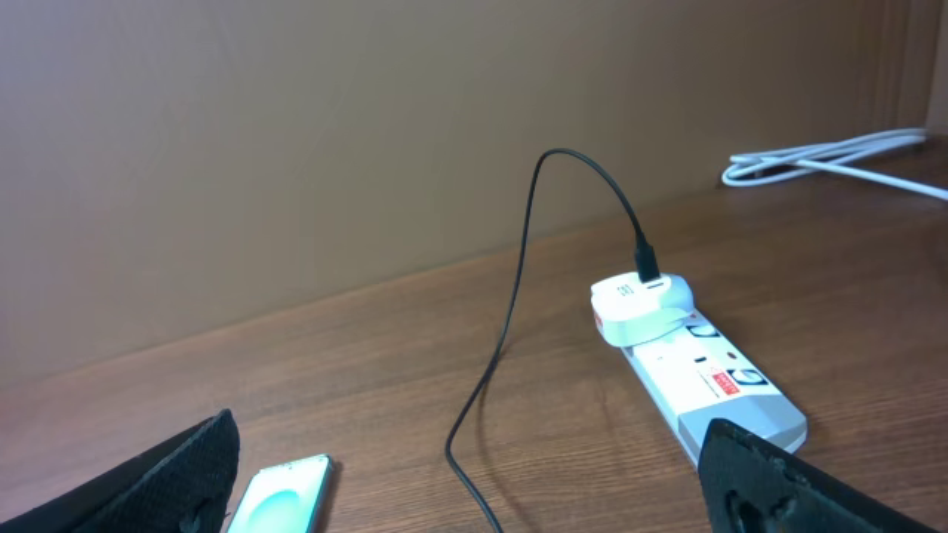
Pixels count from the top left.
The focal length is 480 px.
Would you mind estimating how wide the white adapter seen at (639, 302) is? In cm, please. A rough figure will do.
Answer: 7
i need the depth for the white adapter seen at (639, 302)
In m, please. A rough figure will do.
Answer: 0.34
